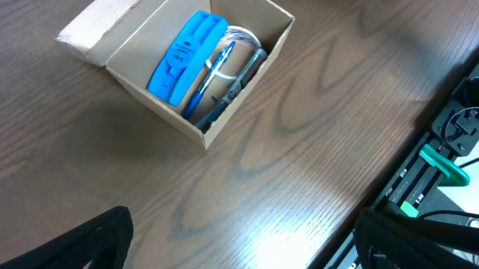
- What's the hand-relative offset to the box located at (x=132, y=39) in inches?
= left by 4.9, up by 1.9, forward by 8.8
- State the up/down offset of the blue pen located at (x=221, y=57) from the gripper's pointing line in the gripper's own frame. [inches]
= up by 0.7
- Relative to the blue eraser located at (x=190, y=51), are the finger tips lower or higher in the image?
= Lower
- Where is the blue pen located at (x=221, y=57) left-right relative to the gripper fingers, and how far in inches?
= left by 1.1
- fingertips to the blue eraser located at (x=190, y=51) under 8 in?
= No
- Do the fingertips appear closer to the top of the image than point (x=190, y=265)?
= Yes
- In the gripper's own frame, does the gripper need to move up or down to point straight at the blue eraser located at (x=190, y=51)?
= up
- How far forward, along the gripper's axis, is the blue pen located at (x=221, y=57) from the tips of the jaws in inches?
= 12.2
